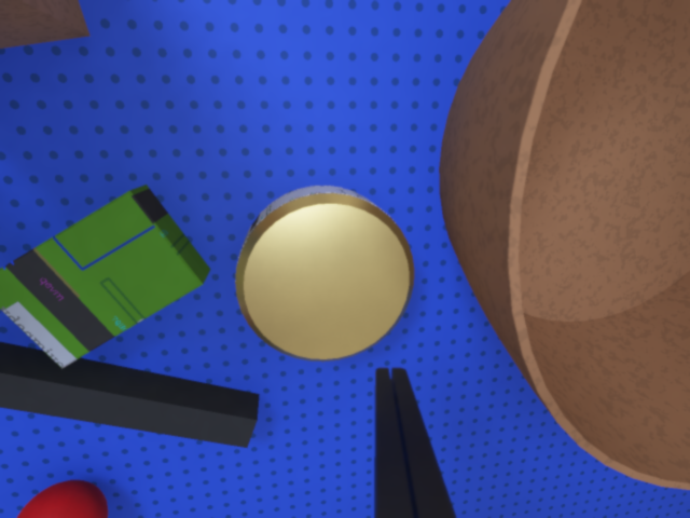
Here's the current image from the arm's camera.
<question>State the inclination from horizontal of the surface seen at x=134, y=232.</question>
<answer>roughly 0 deg</answer>
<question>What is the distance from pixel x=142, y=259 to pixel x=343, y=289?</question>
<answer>roughly 9.1 cm</answer>
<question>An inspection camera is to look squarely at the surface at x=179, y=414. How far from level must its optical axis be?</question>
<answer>roughly 90 deg</answer>
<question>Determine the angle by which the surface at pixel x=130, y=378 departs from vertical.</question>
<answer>roughly 0 deg</answer>
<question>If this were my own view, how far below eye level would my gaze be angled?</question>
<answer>roughly 70 deg</answer>
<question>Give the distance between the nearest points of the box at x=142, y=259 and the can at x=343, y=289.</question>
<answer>roughly 1.6 cm</answer>
